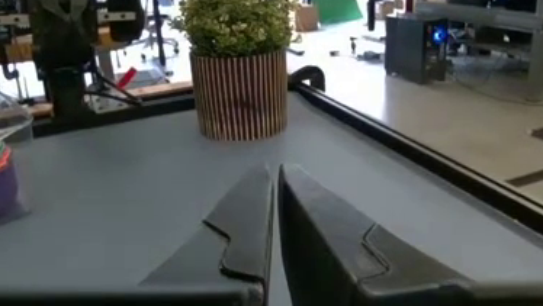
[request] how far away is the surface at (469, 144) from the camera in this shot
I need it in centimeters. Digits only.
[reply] 226.1
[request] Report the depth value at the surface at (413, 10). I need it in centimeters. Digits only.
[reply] 322.0
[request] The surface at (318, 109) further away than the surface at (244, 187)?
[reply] yep
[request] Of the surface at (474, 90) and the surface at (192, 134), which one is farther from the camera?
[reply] surface at (474, 90)
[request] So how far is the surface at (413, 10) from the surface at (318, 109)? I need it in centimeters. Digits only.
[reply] 279.6
